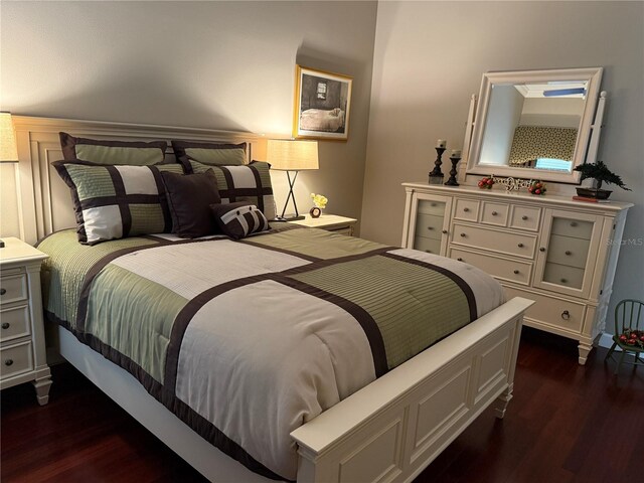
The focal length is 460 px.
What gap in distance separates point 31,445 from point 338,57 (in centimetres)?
344

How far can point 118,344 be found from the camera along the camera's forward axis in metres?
1.73

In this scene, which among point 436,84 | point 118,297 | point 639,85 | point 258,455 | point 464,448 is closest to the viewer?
point 258,455

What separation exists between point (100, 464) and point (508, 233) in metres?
2.73

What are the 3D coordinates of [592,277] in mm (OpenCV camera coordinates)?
(1687, 223, 2893)

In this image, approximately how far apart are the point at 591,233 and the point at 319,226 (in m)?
1.76

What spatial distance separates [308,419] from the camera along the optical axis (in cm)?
119

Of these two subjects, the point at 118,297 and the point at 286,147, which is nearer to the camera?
the point at 118,297

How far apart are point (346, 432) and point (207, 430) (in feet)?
1.47

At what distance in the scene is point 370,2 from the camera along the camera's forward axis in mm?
4102

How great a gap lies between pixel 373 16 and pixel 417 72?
0.68 meters

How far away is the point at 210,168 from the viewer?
270 centimetres

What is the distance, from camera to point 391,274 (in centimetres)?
188

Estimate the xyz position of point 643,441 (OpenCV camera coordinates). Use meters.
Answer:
(1.51, 0.94, 2.18)

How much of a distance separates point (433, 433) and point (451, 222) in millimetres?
2080

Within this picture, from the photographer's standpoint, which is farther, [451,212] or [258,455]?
[451,212]

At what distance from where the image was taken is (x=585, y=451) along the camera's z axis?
2.07 metres

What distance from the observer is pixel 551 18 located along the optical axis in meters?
3.28

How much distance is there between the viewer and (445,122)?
12.8ft

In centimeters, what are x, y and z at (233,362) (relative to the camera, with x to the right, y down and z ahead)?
(-25, 34, 129)

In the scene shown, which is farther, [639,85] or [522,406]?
[639,85]

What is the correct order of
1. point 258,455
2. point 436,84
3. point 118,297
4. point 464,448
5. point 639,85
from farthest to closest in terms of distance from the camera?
point 436,84 → point 639,85 → point 464,448 → point 118,297 → point 258,455

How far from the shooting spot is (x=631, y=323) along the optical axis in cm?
315
